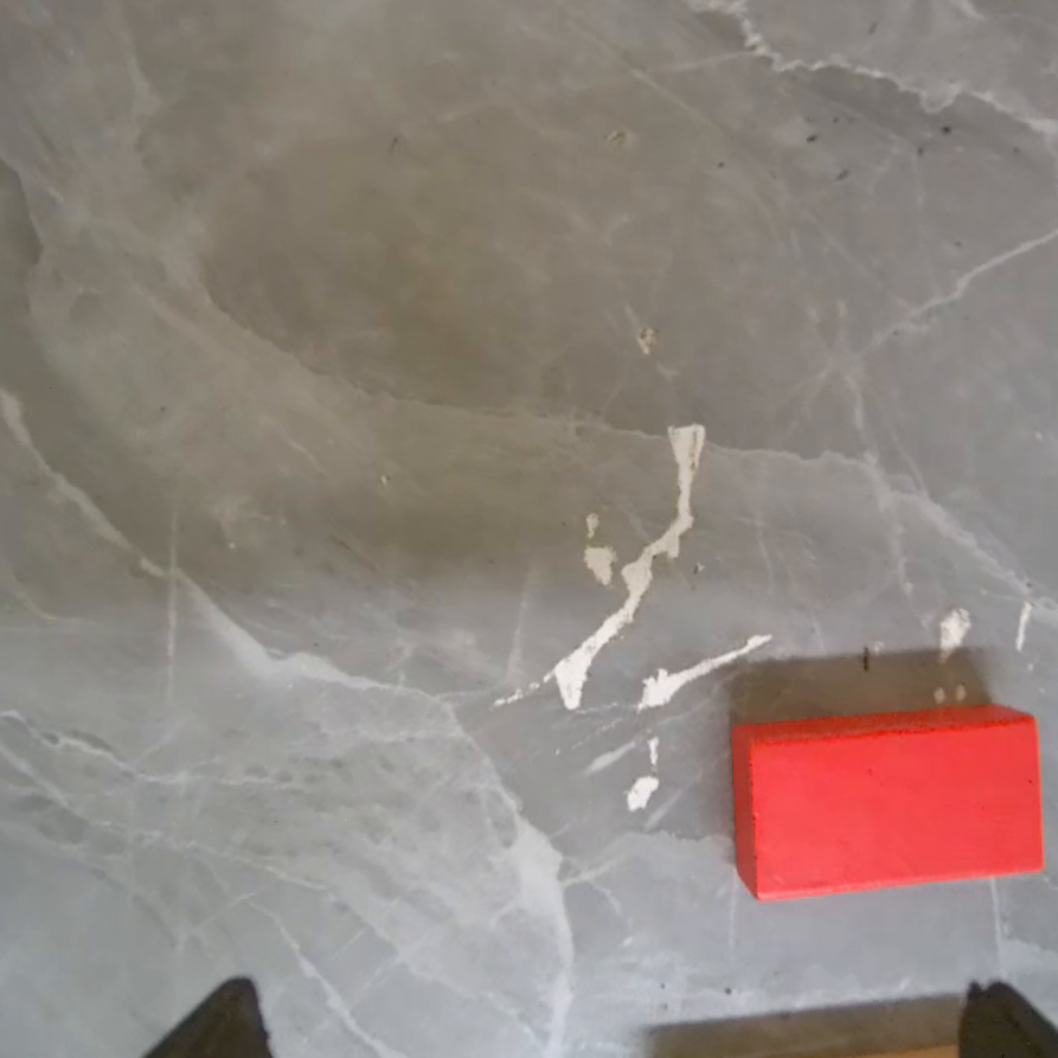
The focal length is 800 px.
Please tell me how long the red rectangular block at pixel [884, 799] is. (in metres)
0.061 meters
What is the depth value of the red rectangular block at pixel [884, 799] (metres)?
0.155 meters
